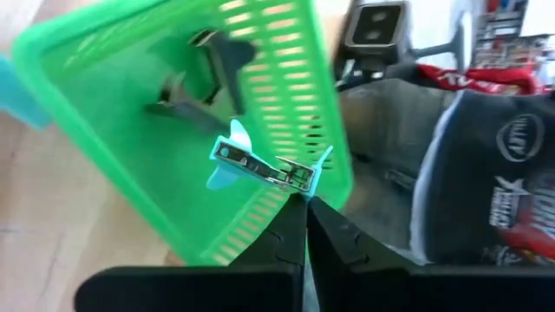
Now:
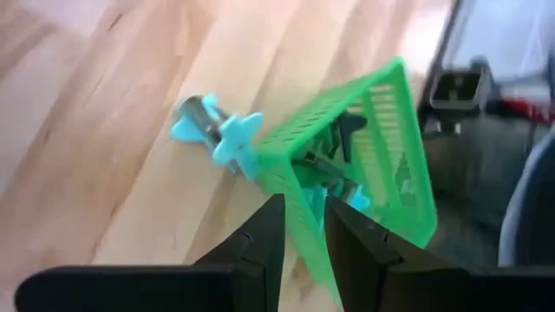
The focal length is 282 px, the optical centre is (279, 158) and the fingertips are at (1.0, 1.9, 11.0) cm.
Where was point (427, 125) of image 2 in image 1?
[345, 71]
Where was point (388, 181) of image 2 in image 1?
[295, 139]
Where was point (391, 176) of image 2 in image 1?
[298, 131]
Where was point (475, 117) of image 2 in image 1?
[394, 66]
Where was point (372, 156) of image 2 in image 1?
[274, 106]
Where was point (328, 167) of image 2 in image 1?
[199, 116]
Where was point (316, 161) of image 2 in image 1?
[174, 104]
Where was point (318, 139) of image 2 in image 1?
[178, 68]
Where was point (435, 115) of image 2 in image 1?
[354, 60]
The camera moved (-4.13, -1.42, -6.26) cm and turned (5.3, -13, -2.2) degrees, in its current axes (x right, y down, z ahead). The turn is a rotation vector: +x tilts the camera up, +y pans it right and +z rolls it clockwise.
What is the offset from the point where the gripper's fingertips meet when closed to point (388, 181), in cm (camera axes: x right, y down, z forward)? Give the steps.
Match in image 1: (295, 139)
Lens distortion: small
Corrected for the turn = (295, 139) rotated by (-5.3, 13, 2.2) degrees = (361, 167)
Shift in x = 361 - 388 = -27 px
Pixels from centre = 361 - 279 = 82 px
Depth = (focal length * move right - pixels from centre * move ahead) / shift = (282 * (-4.13) - 82 * (-6.26)) / (-27) = (-1164.66 - (-513.32)) / (-27) = -651.34 / (-27) = 24.1 cm
Right of the camera = (x - centre x) * depth / focal length = (388 - 279) * 24.1 / 282 = 9.3 cm
Down from the camera = (y - centre y) * depth / focal length = (181 - 158) * 24.1 / 282 = 2.0 cm
From the fingertips = (right, down, depth) - fingertips = (9.3, 2.0, 24.1) - (1.0, 1.9, 11.0) = (8.3, 0.1, 13.1) cm
Is that point where the fingertips would close? no
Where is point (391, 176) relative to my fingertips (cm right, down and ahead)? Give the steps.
Match in image 1: (298, 131)
Lens distortion: small
Corrected for the turn = (298, 131) rotated by (-5.3, 13, 2.2) degrees = (365, 159)
Shift in x = 365 - 391 = -26 px
Pixels from centre = 365 - 279 = 86 px
Depth = (focal length * move right - pixels from centre * move ahead) / shift = (282 * (-4.13) - 86 * (-6.26)) / (-26) = (-1164.66 - (-538.36)) / (-26) = -626.3 / (-26) = 24.1 cm
Right of the camera = (x - centre x) * depth / focal length = (391 - 279) * 24.1 / 282 = 9.6 cm
Down from the camera = (y - centre y) * depth / focal length = (176 - 158) * 24.1 / 282 = 1.5 cm
From the fingertips = (right, down, depth) - fingertips = (9.6, 1.5, 24.1) - (1.0, 1.9, 11.0) = (8.6, -0.4, 13.1) cm
Is that point where the fingertips would close? no
